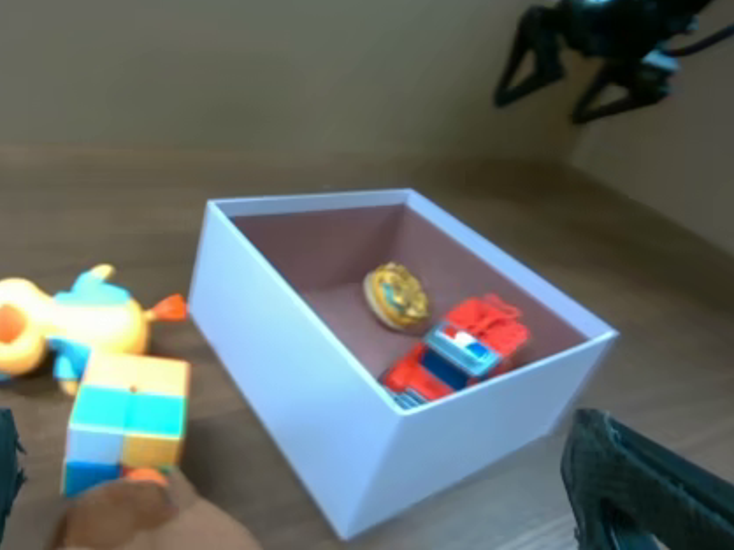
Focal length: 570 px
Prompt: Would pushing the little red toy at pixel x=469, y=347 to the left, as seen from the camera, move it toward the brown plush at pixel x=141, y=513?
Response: Yes

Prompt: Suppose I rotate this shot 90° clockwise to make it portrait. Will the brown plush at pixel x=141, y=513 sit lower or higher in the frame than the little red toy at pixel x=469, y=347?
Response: Higher

